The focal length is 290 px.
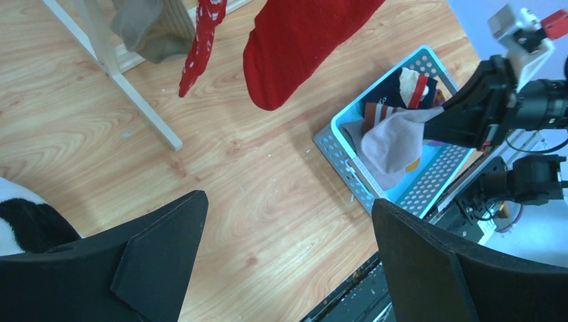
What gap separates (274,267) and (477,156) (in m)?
0.538

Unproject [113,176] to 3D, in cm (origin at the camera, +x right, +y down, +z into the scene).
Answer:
(-22.9, 1.6, 37.3)

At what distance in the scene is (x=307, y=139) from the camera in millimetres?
496

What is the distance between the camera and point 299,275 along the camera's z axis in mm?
443

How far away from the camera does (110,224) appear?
1.183 feet

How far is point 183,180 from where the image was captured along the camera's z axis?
40.6 centimetres

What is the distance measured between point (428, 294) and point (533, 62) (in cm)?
31.1

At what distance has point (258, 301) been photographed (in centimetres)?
41.1

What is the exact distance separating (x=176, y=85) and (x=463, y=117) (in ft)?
1.300

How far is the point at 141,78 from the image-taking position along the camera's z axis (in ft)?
1.350

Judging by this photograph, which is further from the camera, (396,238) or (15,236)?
(15,236)

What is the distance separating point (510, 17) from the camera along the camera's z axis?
28.0 cm

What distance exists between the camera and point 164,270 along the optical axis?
102 millimetres

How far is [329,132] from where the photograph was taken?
0.440 m

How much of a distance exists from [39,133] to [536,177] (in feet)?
2.539

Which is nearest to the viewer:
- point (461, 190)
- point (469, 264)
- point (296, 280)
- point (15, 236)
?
point (469, 264)

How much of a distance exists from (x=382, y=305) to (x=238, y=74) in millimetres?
455

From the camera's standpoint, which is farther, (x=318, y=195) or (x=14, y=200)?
(x=318, y=195)

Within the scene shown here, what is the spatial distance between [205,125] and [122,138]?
4.42 inches

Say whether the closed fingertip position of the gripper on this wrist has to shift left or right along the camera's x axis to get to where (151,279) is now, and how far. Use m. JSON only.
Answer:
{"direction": "left", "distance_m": 0.044}

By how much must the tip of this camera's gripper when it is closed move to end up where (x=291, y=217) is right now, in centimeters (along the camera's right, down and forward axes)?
(0.5, 6.6, 30.7)

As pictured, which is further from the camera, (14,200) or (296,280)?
(296,280)

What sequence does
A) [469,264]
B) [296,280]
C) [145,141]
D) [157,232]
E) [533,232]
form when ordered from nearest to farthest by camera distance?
[469,264]
[157,232]
[145,141]
[296,280]
[533,232]

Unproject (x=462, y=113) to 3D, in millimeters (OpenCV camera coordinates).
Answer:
(215, -63, 355)

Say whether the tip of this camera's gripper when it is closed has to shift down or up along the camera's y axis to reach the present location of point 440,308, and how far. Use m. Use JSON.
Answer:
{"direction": "down", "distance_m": 0.022}

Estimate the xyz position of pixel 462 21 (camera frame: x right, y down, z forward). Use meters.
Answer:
(0.480, -0.393, 0.791)

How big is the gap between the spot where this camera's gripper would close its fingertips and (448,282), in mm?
86
